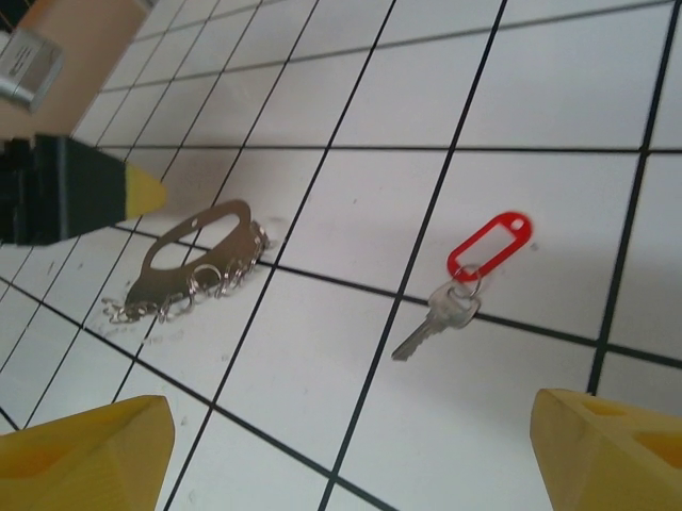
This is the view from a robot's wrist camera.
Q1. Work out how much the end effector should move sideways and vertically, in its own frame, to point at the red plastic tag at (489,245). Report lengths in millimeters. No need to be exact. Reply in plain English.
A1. Move the gripper 76 mm right and 20 mm down.

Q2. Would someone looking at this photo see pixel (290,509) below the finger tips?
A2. Yes.

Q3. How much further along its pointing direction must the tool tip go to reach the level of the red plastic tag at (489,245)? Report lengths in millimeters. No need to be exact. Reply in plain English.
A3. About 135 mm, forward only.

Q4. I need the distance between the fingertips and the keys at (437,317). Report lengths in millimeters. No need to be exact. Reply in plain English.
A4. 136 mm, roughly.

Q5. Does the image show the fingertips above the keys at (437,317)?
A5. No.

